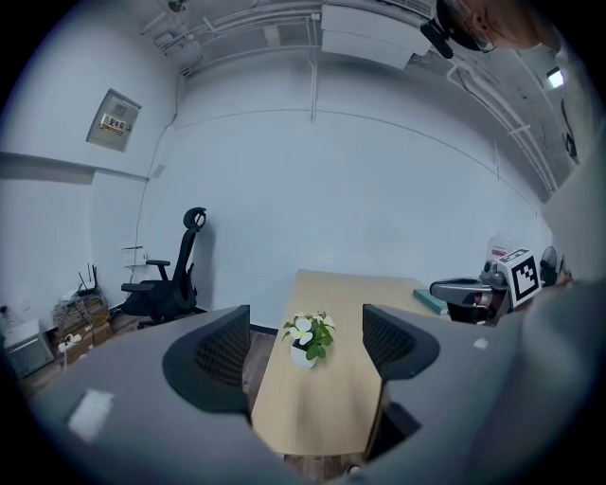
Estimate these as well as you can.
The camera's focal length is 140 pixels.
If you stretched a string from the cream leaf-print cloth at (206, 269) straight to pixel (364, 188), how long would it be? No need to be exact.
I can't spot any cream leaf-print cloth.
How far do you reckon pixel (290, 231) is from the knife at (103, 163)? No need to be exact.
I don't see a knife.
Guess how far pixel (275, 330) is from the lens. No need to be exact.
That's 1215 mm.
